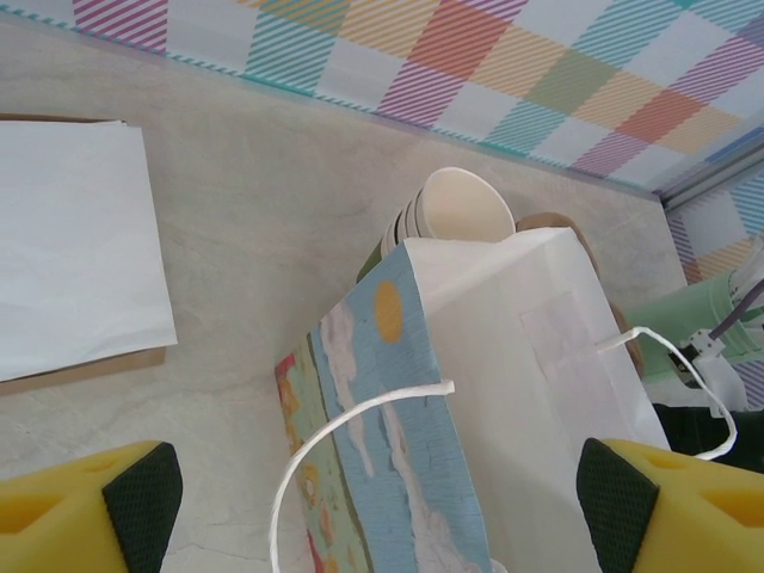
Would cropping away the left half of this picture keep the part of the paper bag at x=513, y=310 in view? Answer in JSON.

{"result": "yes"}

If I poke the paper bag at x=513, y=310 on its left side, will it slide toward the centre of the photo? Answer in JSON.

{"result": "no"}

